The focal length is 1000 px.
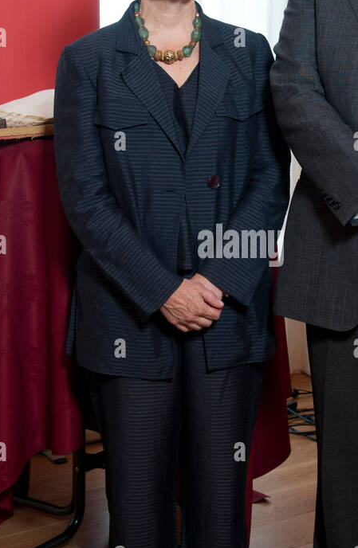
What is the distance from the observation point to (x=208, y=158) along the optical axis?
6.65ft

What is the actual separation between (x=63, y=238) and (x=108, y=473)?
618 mm

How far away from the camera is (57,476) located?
3.37m

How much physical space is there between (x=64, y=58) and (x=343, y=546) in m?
1.14

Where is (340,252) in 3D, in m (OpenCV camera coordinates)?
(0.30, -0.04, 1.86)

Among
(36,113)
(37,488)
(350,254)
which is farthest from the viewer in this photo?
(37,488)

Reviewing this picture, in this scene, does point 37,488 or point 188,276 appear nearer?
point 188,276

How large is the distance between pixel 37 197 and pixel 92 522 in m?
1.06

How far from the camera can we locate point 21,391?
8.13ft

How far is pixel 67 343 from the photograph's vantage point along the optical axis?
7.28 feet

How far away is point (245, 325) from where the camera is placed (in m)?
2.08

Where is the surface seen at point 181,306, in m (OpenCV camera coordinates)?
(0.01, 0.06, 1.97)

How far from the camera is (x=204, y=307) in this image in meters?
1.98

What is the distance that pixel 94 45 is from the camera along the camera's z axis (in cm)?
204

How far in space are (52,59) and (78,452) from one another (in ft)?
4.16

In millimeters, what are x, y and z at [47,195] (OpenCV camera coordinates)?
(-320, -192, 2462)

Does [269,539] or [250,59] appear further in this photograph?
[269,539]

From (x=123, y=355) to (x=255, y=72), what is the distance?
66 centimetres

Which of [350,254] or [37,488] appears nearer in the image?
[350,254]

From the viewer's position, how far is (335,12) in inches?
72.9

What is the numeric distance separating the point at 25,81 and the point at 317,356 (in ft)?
5.29

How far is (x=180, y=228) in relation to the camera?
2.03 metres

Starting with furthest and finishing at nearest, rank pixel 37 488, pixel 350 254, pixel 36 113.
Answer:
1. pixel 37 488
2. pixel 36 113
3. pixel 350 254
